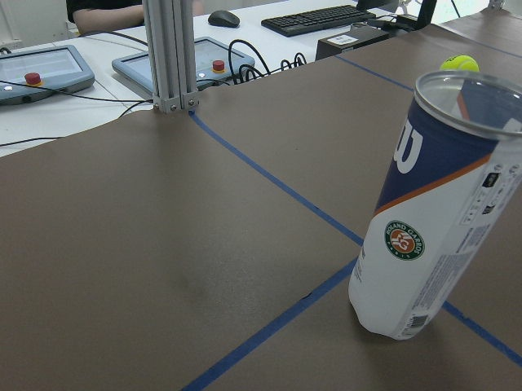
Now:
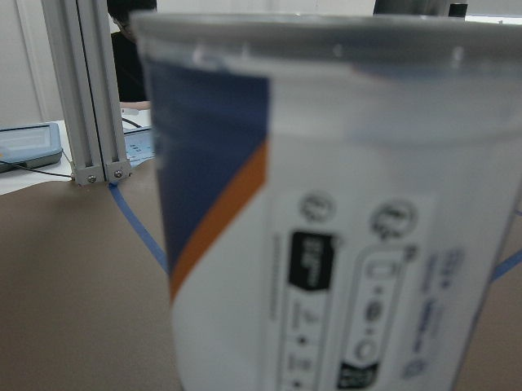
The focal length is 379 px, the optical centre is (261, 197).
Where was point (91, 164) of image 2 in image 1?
[173, 95]
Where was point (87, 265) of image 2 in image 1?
[209, 175]
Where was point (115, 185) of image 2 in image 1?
[193, 112]
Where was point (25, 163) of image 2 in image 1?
[66, 88]
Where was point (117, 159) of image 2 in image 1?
[189, 90]
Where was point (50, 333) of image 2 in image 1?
[214, 217]
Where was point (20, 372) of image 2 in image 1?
[211, 239]
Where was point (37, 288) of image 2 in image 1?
[185, 192]
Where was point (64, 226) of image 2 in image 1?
[172, 147]
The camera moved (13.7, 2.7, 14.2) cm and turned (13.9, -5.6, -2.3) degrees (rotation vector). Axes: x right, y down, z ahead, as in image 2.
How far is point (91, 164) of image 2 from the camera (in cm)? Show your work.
Same point in image 1: (173, 95)
Lens distortion: small
Without the rotation = (173, 95) rotated by (-13.9, 5.6, 2.3) degrees = (216, 188)
Disparity in x = 216 - 91 = 125 px
Pixels from centre = 216 - 261 = -45 px
Depth = (focal length * move right - pixels from centre * move ahead) / disparity = (379 * 13.7 - (-45) * 14.2) / 125 = (5192.3 - (-639)) / 125 = 5831.3 / 125 = 46.7 cm
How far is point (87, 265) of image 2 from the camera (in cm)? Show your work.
Same point in image 1: (209, 175)
Lens distortion: small
Without the rotation = (209, 175) rotated by (-13.9, 5.6, 2.3) degrees = (245, 266)
Disparity in x = 245 - 87 = 158 px
Pixels from centre = 245 - 261 = -16 px
Depth = (focal length * move right - pixels from centre * move ahead) / disparity = (379 * 13.7 - (-16) * 14.2) / 158 = (5192.3 - (-227.2)) / 158 = 5419.5 / 158 = 34.3 cm
